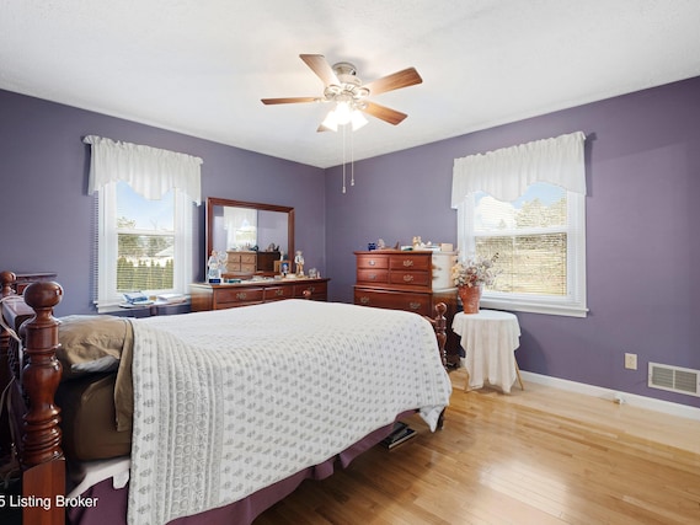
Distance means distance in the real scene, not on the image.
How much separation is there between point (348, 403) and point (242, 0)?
213 cm

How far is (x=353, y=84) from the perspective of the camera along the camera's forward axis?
233 centimetres

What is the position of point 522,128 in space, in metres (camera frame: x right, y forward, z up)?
(1.69, 3.44, 1.31)

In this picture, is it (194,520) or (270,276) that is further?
(270,276)

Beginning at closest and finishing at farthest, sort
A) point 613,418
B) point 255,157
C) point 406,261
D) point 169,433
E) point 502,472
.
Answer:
point 169,433 < point 502,472 < point 613,418 < point 406,261 < point 255,157

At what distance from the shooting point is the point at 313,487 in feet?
6.02

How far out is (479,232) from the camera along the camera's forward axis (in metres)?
3.80

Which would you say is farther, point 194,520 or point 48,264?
point 48,264

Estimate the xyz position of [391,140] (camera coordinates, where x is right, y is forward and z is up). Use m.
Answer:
(0.49, 4.11, 1.42)

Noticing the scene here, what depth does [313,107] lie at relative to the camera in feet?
10.5

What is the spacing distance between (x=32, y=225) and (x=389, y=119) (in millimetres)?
3018

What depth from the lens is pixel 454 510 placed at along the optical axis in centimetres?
165

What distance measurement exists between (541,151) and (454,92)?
1.06 meters

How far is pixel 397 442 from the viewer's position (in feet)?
7.33

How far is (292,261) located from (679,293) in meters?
3.92

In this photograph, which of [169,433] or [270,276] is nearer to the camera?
[169,433]

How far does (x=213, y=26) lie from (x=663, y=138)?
11.0 ft

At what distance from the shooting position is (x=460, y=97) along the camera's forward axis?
9.83 ft

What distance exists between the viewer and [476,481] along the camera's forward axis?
187 cm

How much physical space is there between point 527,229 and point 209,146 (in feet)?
11.6

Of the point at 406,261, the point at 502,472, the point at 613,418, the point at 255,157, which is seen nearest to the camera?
the point at 502,472

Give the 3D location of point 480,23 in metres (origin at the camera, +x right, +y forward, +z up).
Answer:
(0.76, 2.04, 1.38)

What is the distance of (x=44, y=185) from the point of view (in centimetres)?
300
